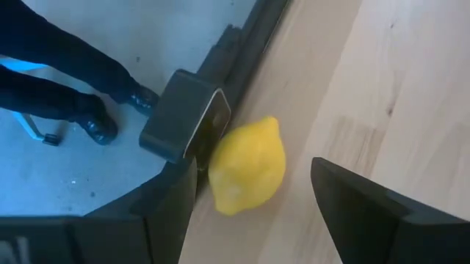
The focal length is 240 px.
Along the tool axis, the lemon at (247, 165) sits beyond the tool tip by 0.8 in.
